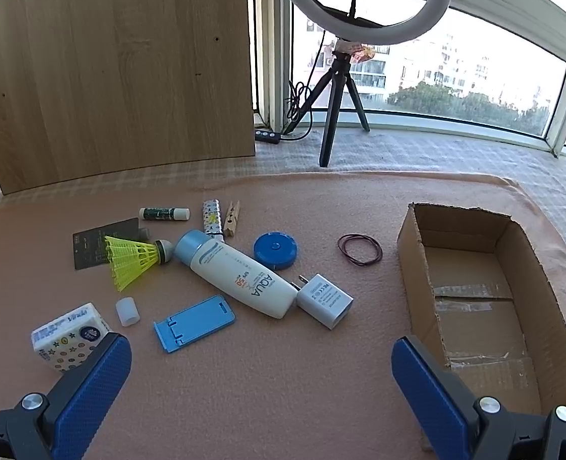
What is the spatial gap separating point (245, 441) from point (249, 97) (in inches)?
18.18

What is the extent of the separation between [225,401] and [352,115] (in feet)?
1.96

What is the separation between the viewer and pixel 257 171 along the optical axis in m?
0.49

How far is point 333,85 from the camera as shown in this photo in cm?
47.4

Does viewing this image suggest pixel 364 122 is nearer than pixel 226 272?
No

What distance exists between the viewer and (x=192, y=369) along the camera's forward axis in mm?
257

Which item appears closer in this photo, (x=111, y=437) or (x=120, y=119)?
(x=111, y=437)

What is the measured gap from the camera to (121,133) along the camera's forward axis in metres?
0.46

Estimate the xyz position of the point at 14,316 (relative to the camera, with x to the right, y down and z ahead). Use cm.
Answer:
(-33.5, 10.4, 27.2)

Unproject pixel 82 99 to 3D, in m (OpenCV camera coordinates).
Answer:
(-0.328, -0.225, 0.408)

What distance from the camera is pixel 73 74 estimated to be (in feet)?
1.25

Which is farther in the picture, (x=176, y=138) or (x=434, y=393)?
(x=176, y=138)

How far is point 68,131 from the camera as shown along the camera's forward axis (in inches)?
17.01

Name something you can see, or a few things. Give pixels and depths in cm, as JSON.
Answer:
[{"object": "small white cap", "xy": [127, 311], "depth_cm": 28.6}]

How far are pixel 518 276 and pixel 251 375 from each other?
1.113 ft

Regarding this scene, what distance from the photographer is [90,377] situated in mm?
69

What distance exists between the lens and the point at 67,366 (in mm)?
231

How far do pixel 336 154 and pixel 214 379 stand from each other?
0.42 m
